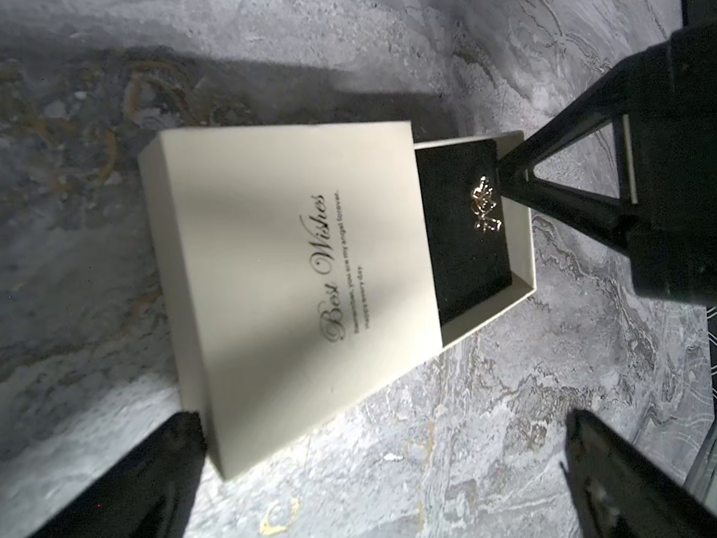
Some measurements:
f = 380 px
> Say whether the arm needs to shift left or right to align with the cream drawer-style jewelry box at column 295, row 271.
left
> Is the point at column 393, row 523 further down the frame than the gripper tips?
yes
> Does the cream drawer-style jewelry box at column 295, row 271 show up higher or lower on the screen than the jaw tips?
higher
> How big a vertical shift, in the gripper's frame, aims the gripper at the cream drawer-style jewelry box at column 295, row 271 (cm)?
up by 2.9 cm
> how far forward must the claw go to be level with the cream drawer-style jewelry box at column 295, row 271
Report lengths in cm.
2.4 cm
